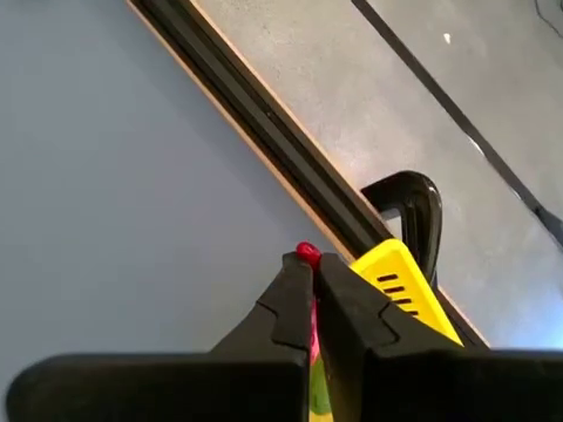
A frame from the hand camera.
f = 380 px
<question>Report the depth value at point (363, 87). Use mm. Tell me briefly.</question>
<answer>1394 millimetres, roughly.</answer>
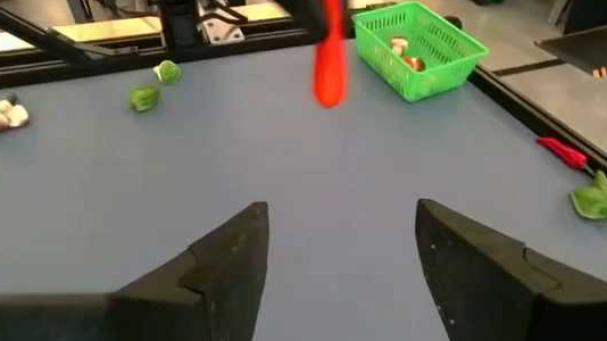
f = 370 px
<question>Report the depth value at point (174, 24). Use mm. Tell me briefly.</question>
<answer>494 millimetres, roughly.</answer>
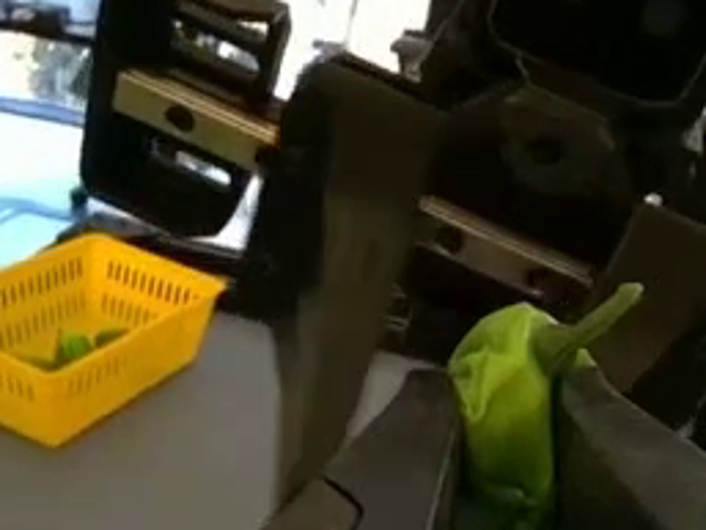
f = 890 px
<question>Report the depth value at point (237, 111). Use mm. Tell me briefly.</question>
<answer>184 millimetres, roughly.</answer>
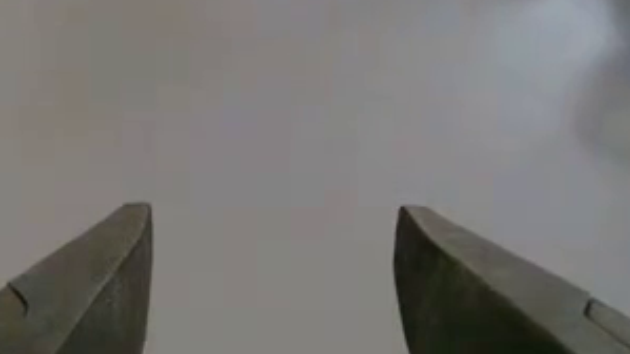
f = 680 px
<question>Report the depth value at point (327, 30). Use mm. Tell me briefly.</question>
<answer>438 millimetres, roughly.</answer>
